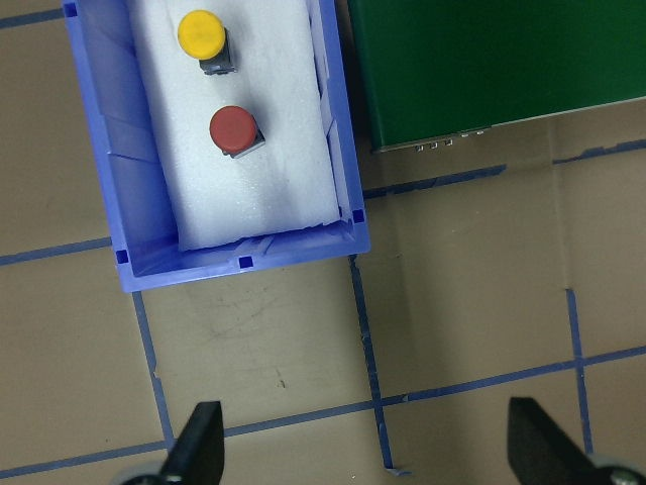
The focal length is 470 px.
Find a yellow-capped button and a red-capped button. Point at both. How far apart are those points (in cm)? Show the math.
Yellow-capped button: pixel (201, 34), depth ≈ 38.3 cm
Red-capped button: pixel (232, 128), depth ≈ 39.2 cm
Difference in the image plane ≈ 7.8 cm
Depth difference = 39.2 - 38.3 = 0.9 cm
Straight-line distance = √(difference in the image plane² + depth difference²) = √(7.8² + 0.9²) = 7.9 cm
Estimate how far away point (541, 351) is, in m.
0.543
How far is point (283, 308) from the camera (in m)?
0.521
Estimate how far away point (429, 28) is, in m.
0.427
